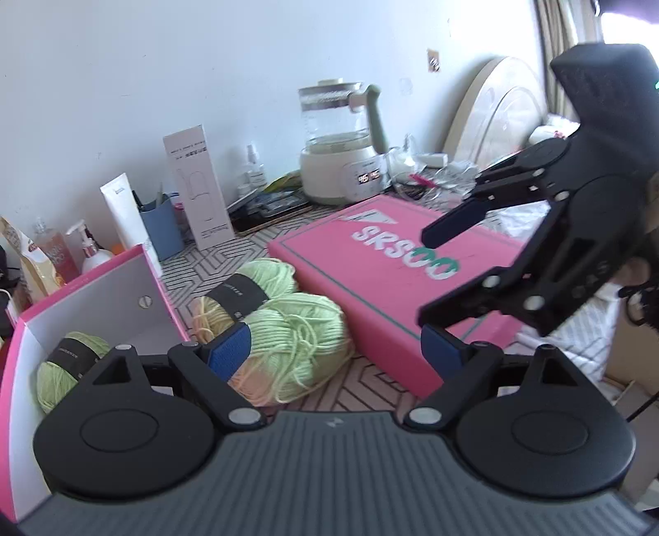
Prompt: Give me the depth of the point at x=549, y=97. Measure in centimeters.
Response: 170.0

Prompt: Give me the depth of the point at x=320, y=121. Measure in centimeters.
Response: 52.0

Prompt: Give me the depth of the point at x=455, y=92. Measure in centimeters.
Response: 100.1

Prompt: Give me the depth of the point at x=499, y=43. Measure in centimeters.
Response: 113.0

